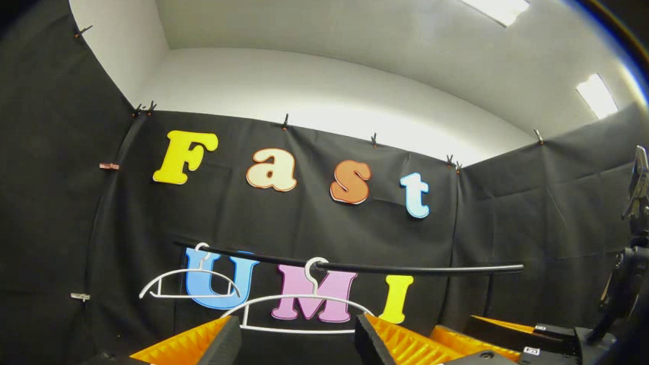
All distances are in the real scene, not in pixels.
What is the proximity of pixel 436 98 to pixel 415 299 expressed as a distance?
2108 mm

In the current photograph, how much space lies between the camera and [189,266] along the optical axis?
84.7 cm

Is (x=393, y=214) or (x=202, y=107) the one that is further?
(x=202, y=107)

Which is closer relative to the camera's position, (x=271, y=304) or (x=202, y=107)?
(x=271, y=304)

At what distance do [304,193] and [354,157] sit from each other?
35.2 centimetres

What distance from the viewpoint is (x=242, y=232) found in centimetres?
96.4

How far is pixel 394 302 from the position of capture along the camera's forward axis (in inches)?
37.25

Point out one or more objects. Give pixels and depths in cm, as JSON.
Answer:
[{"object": "dark rail", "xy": [421, 270], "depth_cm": 39.8}]

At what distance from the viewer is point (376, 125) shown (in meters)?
1.879

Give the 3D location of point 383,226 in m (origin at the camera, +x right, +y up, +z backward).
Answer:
(0.283, -0.232, -1.106)

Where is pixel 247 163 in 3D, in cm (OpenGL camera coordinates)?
(-36.1, 10.5, -110.9)

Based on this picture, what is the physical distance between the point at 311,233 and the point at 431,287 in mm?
658

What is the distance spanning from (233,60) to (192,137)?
1.422m

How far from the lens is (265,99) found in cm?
179.7

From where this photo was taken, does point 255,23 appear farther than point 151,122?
Yes

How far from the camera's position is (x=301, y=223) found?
1037mm

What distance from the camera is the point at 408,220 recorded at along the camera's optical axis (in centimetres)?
112.8

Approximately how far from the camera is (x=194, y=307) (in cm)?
77.7
